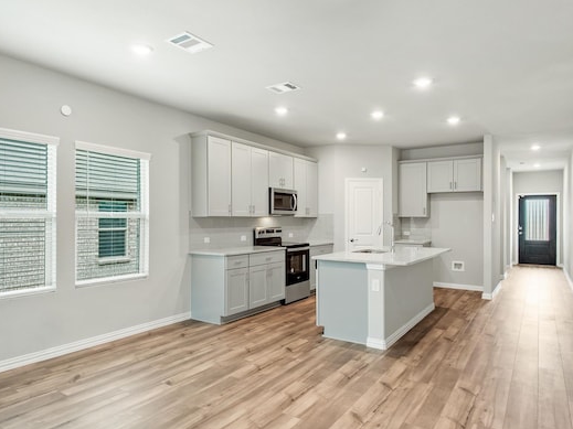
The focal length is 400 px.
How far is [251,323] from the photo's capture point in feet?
16.3

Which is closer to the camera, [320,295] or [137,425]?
[137,425]

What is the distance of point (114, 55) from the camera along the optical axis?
3397mm

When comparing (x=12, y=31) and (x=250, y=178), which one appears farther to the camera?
(x=250, y=178)

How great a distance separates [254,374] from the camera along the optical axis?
11.1 ft

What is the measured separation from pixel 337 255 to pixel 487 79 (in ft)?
7.88

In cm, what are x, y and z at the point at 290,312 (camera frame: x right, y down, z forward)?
(6, 138, 557)

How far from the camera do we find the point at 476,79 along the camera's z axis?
4.04m

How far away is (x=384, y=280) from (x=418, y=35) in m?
2.26

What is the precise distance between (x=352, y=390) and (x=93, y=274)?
2.84 m

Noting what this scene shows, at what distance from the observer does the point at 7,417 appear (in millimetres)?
2595

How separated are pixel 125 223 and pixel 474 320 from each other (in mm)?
4532

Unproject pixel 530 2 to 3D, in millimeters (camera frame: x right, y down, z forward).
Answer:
(1563, -1361, 2624)

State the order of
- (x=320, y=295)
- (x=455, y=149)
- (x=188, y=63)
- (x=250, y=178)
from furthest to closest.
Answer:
(x=455, y=149), (x=250, y=178), (x=320, y=295), (x=188, y=63)

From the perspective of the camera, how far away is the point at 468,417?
2.70 m

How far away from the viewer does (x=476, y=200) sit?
7506mm

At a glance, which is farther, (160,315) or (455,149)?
(455,149)

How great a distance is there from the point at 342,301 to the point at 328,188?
11.6 ft

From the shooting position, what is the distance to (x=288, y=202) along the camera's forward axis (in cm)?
662

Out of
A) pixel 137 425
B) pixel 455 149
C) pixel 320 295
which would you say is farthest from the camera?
pixel 455 149

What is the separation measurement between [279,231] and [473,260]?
144 inches

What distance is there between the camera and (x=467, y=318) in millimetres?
5378

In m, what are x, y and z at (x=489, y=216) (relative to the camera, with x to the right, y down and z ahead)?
(3.33, 0.04, 6.66)
